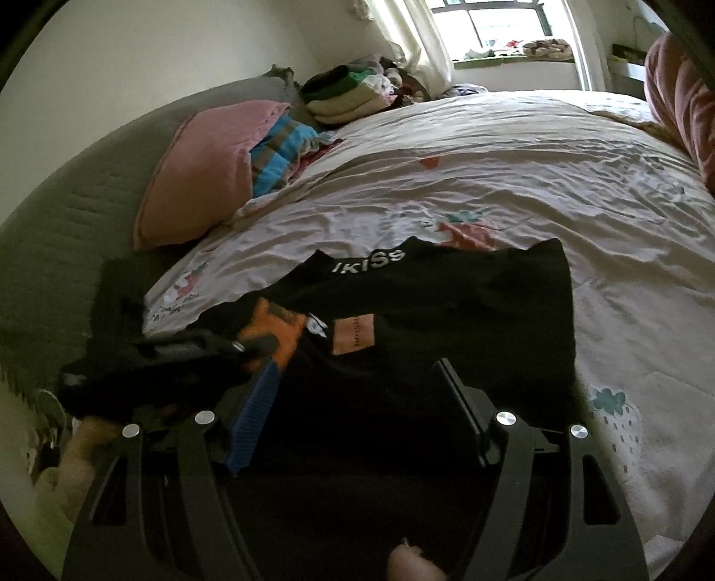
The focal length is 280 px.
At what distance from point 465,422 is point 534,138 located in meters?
0.643

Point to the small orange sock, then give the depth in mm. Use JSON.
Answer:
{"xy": [272, 330], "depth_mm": 222}

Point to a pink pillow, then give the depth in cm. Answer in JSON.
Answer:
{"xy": [201, 170], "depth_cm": 61.9}

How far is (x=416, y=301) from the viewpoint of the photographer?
0.848ft

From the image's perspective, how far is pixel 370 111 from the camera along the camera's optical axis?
142.0 cm

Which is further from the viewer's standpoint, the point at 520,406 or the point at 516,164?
the point at 516,164

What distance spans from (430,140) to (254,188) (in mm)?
496

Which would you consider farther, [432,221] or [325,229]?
[325,229]

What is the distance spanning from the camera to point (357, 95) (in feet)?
4.455

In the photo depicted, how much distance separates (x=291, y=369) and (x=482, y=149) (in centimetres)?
52.3

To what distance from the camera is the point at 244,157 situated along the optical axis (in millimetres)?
635

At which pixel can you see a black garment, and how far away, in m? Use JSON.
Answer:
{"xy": [447, 313], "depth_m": 0.232}

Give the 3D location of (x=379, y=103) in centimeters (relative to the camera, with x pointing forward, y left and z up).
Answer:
(137.5, -14.9, 116.3)

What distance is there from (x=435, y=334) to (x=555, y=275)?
120 millimetres

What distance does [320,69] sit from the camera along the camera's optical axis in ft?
6.443

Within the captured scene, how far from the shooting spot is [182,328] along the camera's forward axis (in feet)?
1.366

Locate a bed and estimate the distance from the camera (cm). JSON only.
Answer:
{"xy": [513, 148], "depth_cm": 41.3}

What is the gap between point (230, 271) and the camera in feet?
1.625

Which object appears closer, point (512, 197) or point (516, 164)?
point (512, 197)

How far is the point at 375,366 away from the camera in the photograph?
21.7cm

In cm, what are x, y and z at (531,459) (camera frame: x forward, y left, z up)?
(5.2, -4.7, -4.4)
